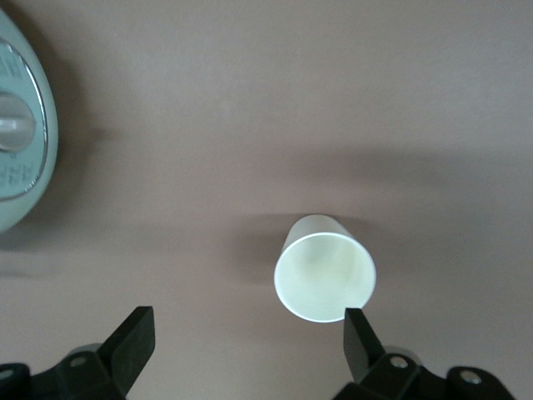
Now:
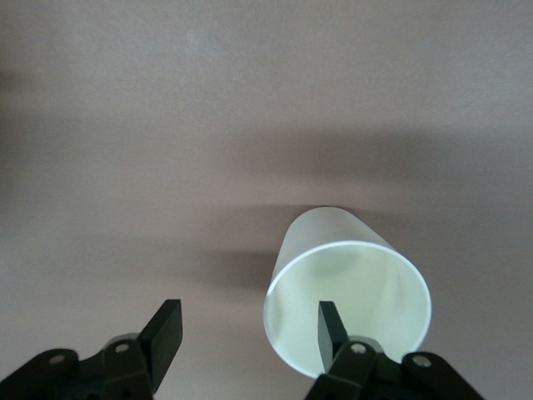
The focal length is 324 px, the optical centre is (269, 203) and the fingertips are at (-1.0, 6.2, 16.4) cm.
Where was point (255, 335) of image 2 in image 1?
[264, 304]
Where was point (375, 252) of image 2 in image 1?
[344, 242]
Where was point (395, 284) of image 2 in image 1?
[357, 267]
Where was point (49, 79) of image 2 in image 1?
[132, 134]
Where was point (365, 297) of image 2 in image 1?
[340, 275]
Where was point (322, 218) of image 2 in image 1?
[312, 222]
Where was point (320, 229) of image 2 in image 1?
[308, 228]
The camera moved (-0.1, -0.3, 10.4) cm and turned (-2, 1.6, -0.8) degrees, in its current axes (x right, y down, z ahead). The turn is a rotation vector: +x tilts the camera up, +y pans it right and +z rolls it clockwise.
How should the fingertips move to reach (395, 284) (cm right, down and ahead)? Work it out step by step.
In image 1: (357, 267)
Lens distortion: small
Without the rotation = (357, 267) rotated by (2, -1.6, 0.8) degrees = (346, 256)
Shift in x = 346 - 395 = -49 px
Pixels from centre = 346 - 269 = 77 px
Depth = (focal length * move right - pixels from centre * move ahead) / shift = (324 * (-0.1) - 77 * 10.4) / (-49) = (-32.4 - 800.8) / (-49) = -833.2 / (-49) = 17.0 cm
Right of the camera = (x - centre x) * depth / focal length = (395 - 269) * 17.0 / 324 = 6.6 cm
Down from the camera = (y - centre y) * depth / focal length = (284 - 203) * 17.0 / 324 = 4.2 cm
From the fingertips = (right, down, depth) - fingertips = (6.6, 4.2, 17.0) - (-1.0, 6.2, 16.4) = (7.6, -2.0, 0.6) cm
Between the fingers? no
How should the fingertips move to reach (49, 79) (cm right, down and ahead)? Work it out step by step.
In image 1: (132, 134)
Lens distortion: small
Without the rotation = (132, 134) rotated by (2, -1.6, 0.8) degrees = (121, 119)
Shift in x = 121 - 49 = 72 px
Pixels from centre = 121 - 269 = -148 px
Depth = (focal length * move right - pixels from centre * move ahead) / shift = (324 * (-0.1) - (-148) * 10.4) / 72 = (-32.4 - (-1539.2)) / 72 = 1506.8 / 72 = 20.9 cm
Right of the camera ~ -14.3 cm
Down from the camera ~ -8.1 cm
From the fingertips = (right, down, depth) - fingertips = (-14.3, -8.1, 20.9) - (-1.0, 6.2, 16.4) = (-13.3, -14.3, 4.5) cm
Between the fingers? no
